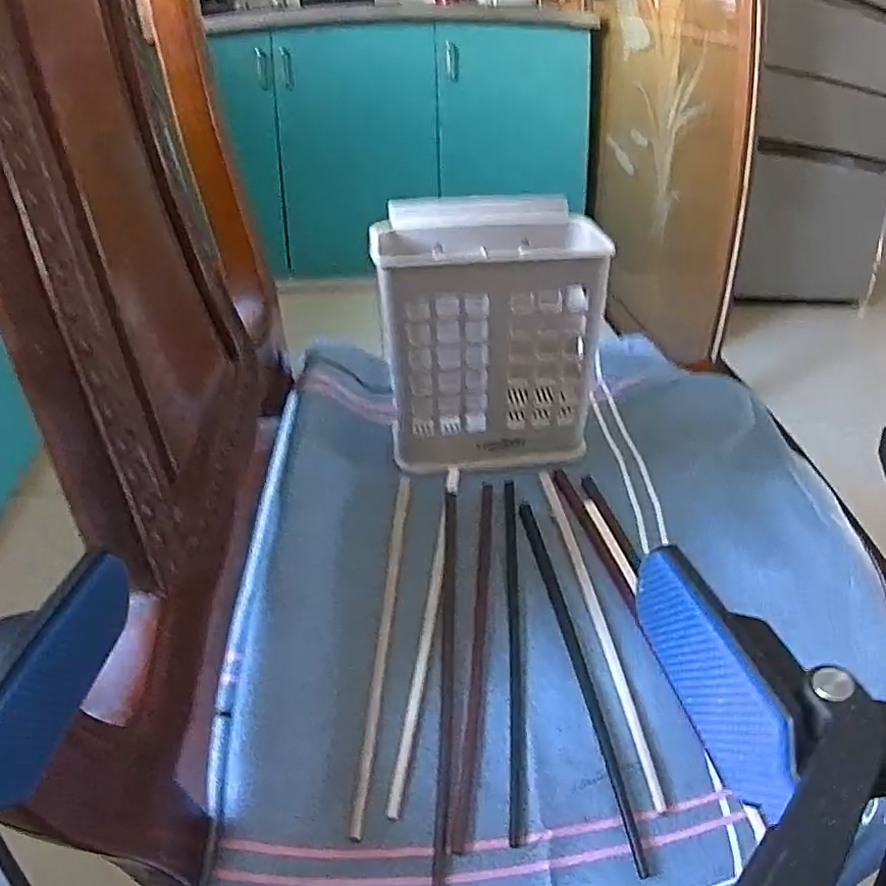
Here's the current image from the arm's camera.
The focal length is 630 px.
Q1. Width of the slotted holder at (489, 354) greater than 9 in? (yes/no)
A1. no

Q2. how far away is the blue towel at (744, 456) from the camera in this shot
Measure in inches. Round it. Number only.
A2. 15

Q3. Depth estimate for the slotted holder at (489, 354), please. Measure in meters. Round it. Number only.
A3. 0.38

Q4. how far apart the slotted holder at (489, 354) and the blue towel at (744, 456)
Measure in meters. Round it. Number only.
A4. 0.21

